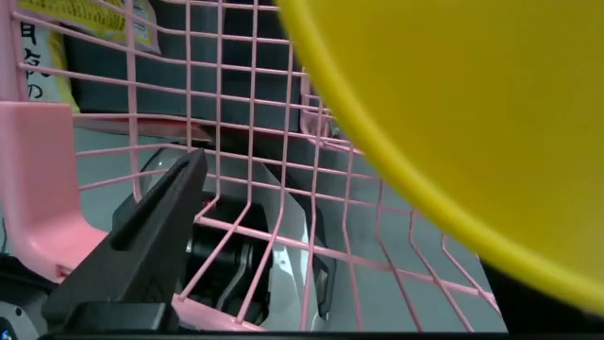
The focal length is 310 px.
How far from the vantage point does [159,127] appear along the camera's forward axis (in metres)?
0.376

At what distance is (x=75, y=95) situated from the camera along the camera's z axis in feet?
1.253

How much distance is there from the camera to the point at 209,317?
0.450ft
